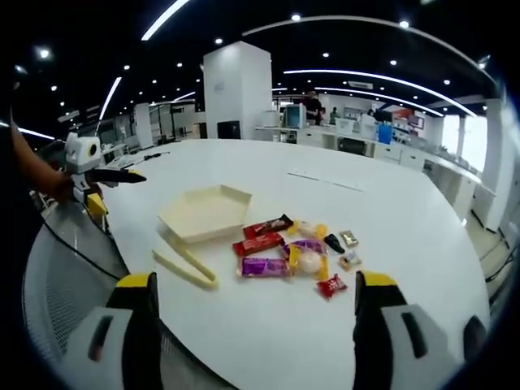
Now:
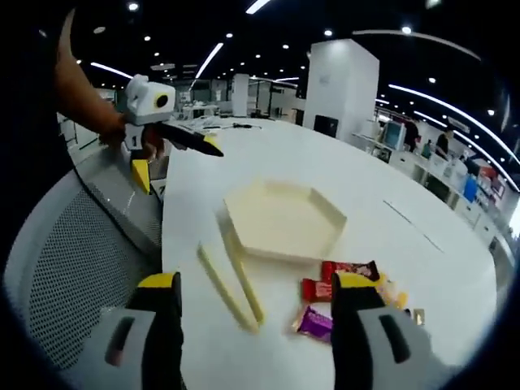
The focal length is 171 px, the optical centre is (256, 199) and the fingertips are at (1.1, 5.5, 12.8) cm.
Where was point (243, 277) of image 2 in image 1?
[191, 258]
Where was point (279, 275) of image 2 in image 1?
[215, 248]
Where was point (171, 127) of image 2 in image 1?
[102, 170]
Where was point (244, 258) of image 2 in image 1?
[187, 247]
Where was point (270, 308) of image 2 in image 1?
[218, 269]
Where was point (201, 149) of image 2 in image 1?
[130, 181]
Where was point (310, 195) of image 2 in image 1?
[221, 190]
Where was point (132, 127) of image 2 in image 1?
[77, 176]
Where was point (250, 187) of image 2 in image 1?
[174, 200]
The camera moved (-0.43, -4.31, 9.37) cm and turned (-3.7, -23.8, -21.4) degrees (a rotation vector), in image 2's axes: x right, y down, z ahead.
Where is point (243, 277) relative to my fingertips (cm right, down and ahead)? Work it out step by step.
In image 1: (191, 258)
Lens distortion: small
Corrected for the turn = (191, 258) rotated by (3.7, 23.8, 21.4) degrees = (251, 229)
Shift in y = 229 − 277 = -48 px
Pixels from centre = 229 − 199 = 30 px
Depth = (focal length × move down − pixels from centre × move ahead) / shift = (171 × (-4.31) − 30 × 9.37) / (-48) = (-737.01 − 281.1) / (-48) = -1018.11 / (-48) = 21.2 cm
Right of the camera ≈ -1.7 cm
Down from the camera ≈ 10.4 cm
From the fingertips = (right, down, depth) − fingertips = (-1.7, 10.4, 21.2) − (1.1, 5.5, 12.8) = (-2.8, 4.9, 8.4) cm
Between the fingers? no
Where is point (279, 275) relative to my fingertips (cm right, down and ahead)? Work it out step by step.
In image 1: (215, 248)
Lens distortion: too large to triangulate
Depth ≈ 21.2 cm
Right of the camera ≈ 3.1 cm
Down from the camera ≈ 10.2 cm
From the fingertips = (right, down, depth) − fingertips = (3.1, 10.2, 21.2) − (1.1, 5.5, 12.8) = (2.0, 4.7, 8.4) cm
Between the fingers? no
